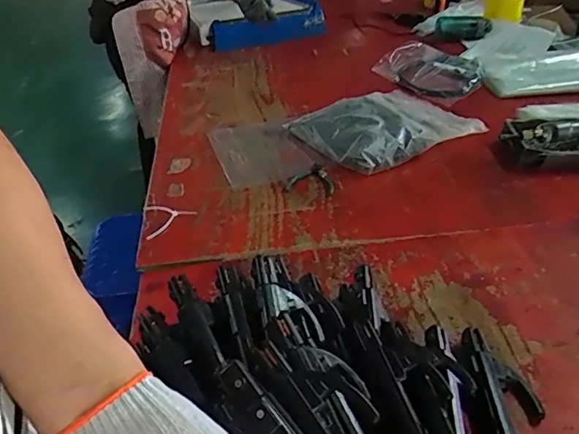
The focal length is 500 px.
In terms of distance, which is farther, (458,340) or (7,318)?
(458,340)

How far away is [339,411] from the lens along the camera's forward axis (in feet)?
1.680

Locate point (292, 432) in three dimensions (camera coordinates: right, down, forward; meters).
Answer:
(0.002, 0.186, 0.434)

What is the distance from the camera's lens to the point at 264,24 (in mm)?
1498

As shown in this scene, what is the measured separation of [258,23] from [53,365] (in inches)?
54.45

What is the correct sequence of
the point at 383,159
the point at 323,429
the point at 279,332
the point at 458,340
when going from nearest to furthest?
the point at 323,429
the point at 279,332
the point at 458,340
the point at 383,159

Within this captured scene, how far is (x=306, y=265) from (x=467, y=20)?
45.64 inches

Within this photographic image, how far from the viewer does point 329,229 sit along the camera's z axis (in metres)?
0.905

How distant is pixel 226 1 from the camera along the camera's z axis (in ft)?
4.846

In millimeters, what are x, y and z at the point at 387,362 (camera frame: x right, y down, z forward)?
(110, 165, 568)

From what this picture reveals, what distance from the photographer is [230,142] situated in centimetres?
116.9

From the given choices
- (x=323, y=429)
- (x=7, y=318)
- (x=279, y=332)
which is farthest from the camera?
(x=279, y=332)

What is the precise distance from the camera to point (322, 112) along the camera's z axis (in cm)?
119.3

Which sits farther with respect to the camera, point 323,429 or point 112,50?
point 112,50

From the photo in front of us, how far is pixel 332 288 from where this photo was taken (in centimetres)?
77.4

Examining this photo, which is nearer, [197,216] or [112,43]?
[197,216]

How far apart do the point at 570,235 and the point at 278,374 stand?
0.622 meters

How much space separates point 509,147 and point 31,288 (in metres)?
0.997

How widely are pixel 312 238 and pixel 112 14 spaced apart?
1065 mm

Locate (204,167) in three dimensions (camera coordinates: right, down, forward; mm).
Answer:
(-184, -107, 1090)

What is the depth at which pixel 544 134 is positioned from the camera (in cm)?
102.5

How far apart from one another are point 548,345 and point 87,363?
0.607 metres

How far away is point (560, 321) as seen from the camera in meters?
0.701
